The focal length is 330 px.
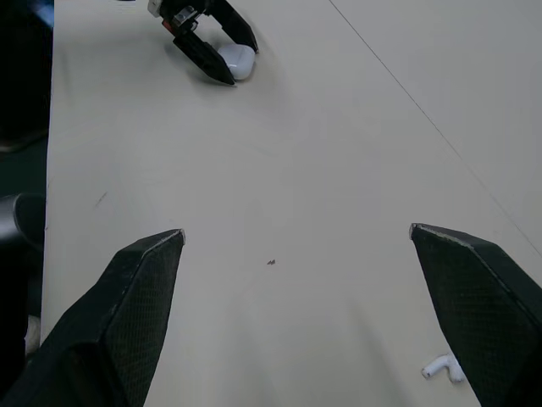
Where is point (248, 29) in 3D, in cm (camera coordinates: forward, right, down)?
(37.6, -2.8, -20.1)

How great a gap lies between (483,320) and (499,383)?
0.012m

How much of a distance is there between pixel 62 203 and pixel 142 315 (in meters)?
0.266

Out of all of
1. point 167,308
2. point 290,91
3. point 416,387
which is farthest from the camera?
point 290,91

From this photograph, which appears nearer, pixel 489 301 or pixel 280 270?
pixel 489 301

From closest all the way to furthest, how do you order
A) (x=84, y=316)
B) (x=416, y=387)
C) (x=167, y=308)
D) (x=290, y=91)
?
(x=84, y=316), (x=167, y=308), (x=416, y=387), (x=290, y=91)

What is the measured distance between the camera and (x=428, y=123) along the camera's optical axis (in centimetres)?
34.7

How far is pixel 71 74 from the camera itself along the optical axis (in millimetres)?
365

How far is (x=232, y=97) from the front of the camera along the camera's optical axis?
1.177 ft

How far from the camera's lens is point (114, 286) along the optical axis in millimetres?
66

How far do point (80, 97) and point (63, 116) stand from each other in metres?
0.027

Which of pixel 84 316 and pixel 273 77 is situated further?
pixel 273 77

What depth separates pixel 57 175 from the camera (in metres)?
0.301

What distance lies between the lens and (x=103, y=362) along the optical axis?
0.057 m

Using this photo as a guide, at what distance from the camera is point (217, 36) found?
0.403 metres

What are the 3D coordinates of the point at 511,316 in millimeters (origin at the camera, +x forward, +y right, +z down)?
(61, 45, 21)

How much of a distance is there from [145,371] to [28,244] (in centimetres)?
36.3

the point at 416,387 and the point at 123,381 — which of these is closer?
the point at 123,381

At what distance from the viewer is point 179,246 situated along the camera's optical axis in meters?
0.100

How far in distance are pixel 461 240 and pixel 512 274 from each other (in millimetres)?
14

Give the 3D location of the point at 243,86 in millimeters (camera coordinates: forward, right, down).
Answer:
(367, -33, -132)

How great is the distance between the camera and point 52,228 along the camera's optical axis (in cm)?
27.1

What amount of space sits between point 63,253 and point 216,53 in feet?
0.786
